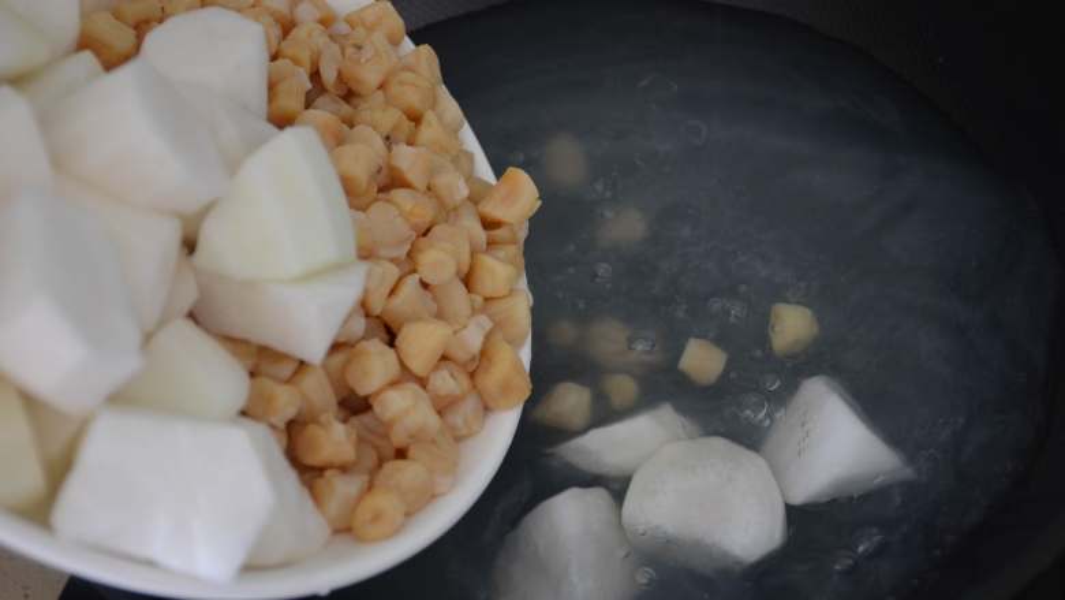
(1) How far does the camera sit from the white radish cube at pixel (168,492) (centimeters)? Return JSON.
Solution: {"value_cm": 33.0}
